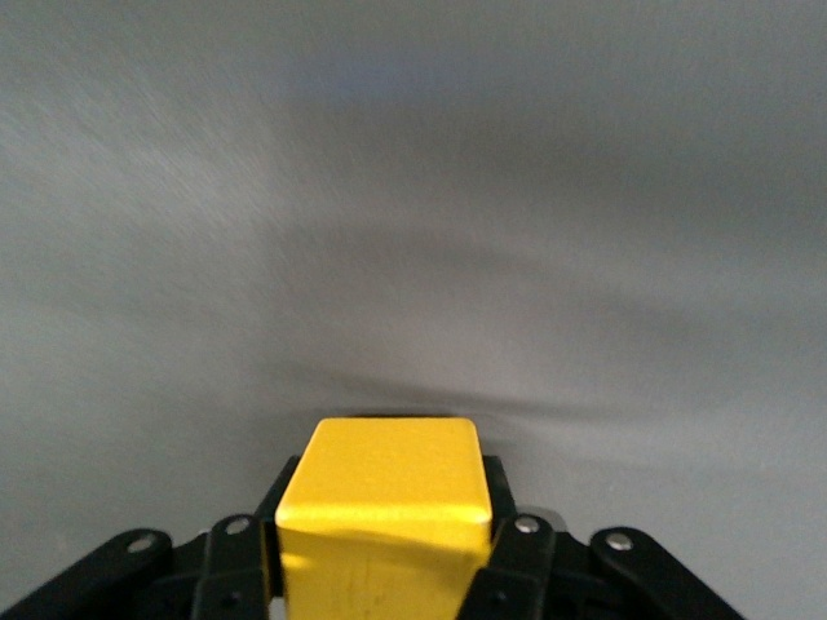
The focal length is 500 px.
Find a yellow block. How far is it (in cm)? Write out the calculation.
Position in the image: (387, 499)
Edges: (274, 518), (491, 518)
Apparent size = 491 - 274 = 217 px
Real size ≈ 4.9 cm
Depth = focal length * real size / apparent size = 500 * 4.9 / 217 = 11.3 cm
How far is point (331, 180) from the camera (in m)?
0.155
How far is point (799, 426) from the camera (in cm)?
17.0
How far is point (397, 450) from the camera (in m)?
0.140
